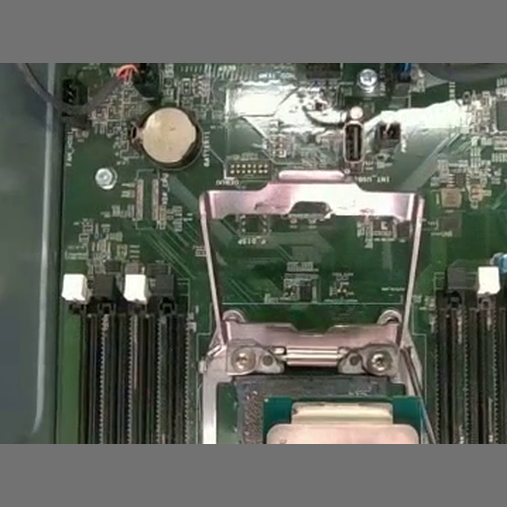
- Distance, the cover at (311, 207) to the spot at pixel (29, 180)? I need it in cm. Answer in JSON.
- {"result_cm": 9.5}
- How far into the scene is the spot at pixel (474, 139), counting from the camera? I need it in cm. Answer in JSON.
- {"result_cm": 19.4}
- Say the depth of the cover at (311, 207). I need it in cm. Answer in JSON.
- {"result_cm": 19.7}
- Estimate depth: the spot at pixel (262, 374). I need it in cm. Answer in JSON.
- {"result_cm": 19.2}
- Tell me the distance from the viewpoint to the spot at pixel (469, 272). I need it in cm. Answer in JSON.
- {"result_cm": 17.6}
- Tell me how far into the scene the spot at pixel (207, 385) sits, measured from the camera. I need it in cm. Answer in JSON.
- {"result_cm": 19.6}
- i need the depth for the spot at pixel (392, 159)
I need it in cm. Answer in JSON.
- {"result_cm": 19.7}
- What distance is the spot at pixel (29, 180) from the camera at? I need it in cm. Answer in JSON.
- {"result_cm": 19.4}
